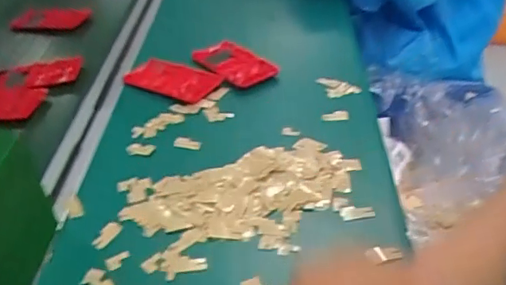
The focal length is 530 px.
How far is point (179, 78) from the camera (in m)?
0.661
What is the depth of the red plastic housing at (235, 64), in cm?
68.2
